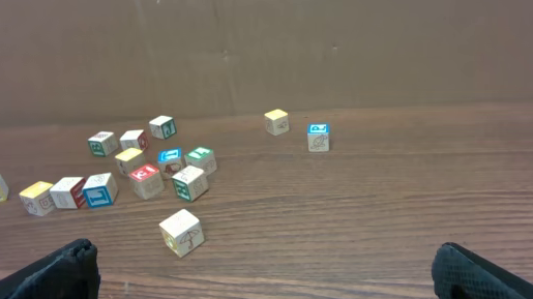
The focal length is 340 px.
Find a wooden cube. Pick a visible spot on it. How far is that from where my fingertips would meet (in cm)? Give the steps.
Where the fingertips would meet: pixel (272, 258), depth ≈ 9.5 cm
Wooden cube: pixel (35, 195), depth ≈ 41.5 cm
Forward = object depth - fingertip depth = 41.5 - 9.5 = 32.0 cm
Right of the fingertips ≈ -29.6 cm
Down from the fingertips ≈ 4.0 cm
Total distance = sqrt(forward^2 + right^2 + down^2) = sqrt(32.0^2 + (-29.6)^2 + 4.0^2) = 43.8 cm
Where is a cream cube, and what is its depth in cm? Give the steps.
Location: (146, 177)
Edges: (141, 167), (152, 196)
Size in the image = sqrt((152 - 141)^2 + (196 - 167)^2) = 31 px
Real size ≈ 4.0 cm
Depth = focal length * real size / size in the image = 340 * 4.0 / 31 = 43.9 cm
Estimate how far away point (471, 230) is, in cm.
32.4
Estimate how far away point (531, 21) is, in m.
0.518
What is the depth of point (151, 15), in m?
0.588
